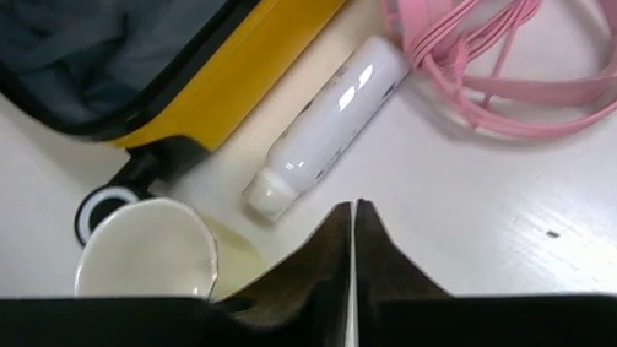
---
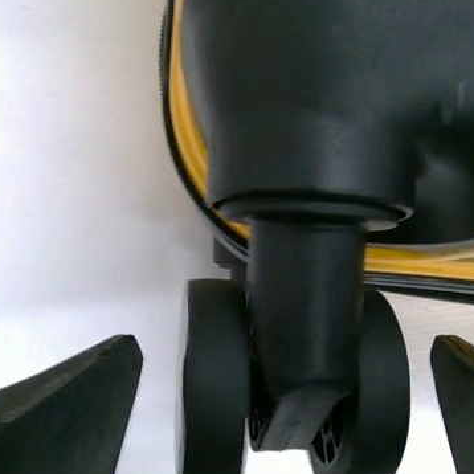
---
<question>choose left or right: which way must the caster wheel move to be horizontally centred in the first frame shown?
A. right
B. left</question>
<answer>A.</answer>
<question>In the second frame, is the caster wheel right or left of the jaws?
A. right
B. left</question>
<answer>A.</answer>
